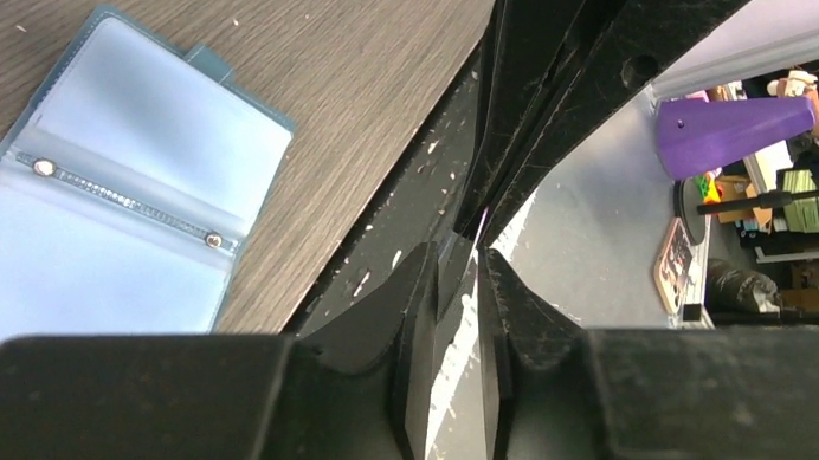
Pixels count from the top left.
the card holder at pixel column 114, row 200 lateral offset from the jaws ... 14 cm left
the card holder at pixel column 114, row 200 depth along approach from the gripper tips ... 5 cm
